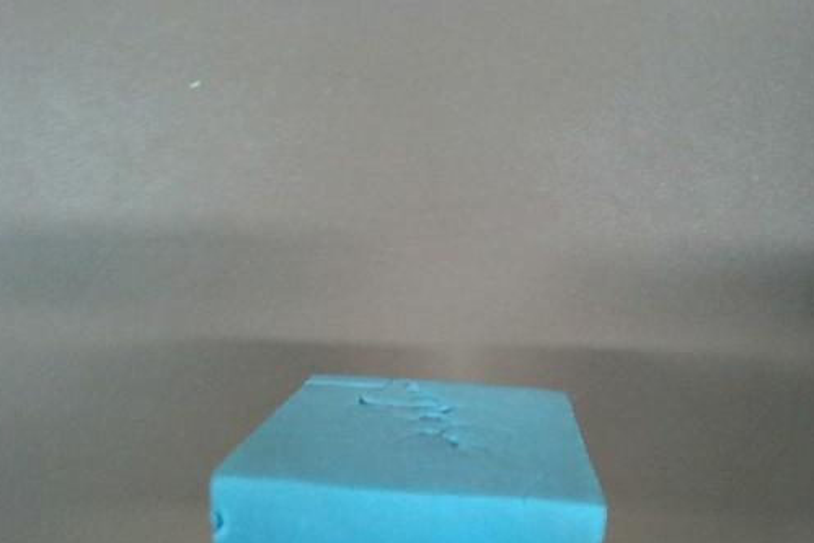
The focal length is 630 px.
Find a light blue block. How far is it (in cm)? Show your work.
Position in the image: (384, 496)
Opposite edges: (212, 499), (604, 505)
Size in pixels = √((604 - 212)² + (505 - 499)²) = 392 px
Actual size ≈ 6.2 cm
Depth = focal length · actual size / size in pixels = 630 · 6.2 / 392 = 10.0 cm
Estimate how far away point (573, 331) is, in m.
0.250
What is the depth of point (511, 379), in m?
0.253
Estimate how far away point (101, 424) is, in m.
0.254
